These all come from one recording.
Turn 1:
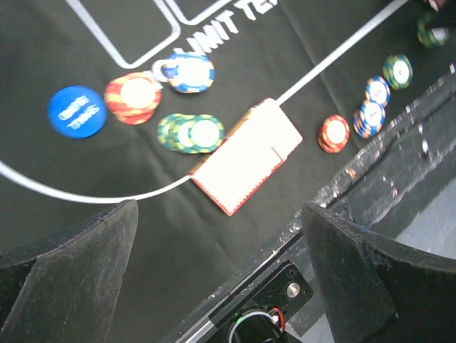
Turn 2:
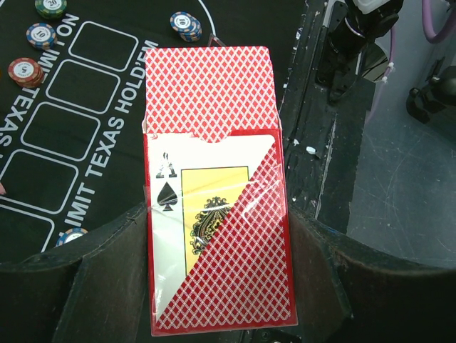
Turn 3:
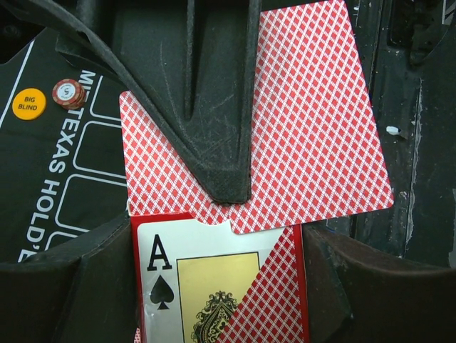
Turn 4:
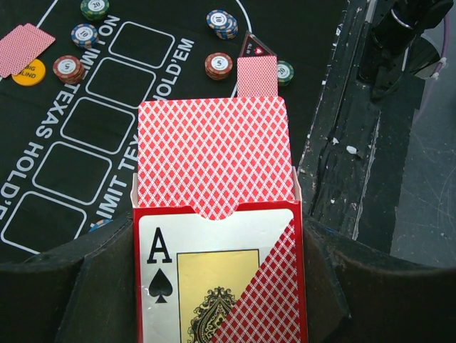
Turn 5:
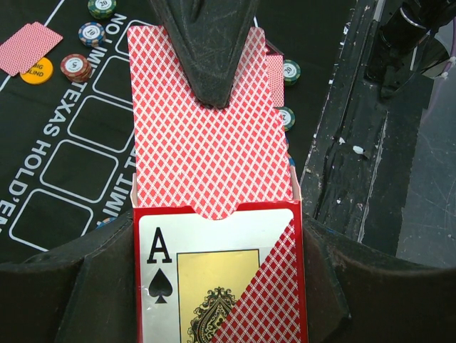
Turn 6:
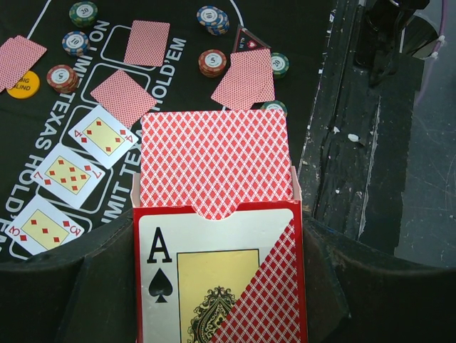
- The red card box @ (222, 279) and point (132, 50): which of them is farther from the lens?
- point (132, 50)
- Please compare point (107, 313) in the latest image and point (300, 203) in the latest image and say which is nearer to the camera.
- point (107, 313) in the latest image
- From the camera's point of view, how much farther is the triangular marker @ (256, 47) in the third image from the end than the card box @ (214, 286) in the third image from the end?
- 14.4 inches
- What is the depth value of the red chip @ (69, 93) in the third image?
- 15.3 inches
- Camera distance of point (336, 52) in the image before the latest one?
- 18.9 inches
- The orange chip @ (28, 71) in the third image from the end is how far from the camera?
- 16.9 inches
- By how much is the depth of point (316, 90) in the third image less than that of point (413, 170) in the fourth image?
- 12.6 inches
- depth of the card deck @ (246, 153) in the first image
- 12.2 inches
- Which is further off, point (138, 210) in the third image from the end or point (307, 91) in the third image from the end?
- point (307, 91) in the third image from the end
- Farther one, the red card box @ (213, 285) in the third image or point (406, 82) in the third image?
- point (406, 82) in the third image
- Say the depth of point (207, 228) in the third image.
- 4.1 inches
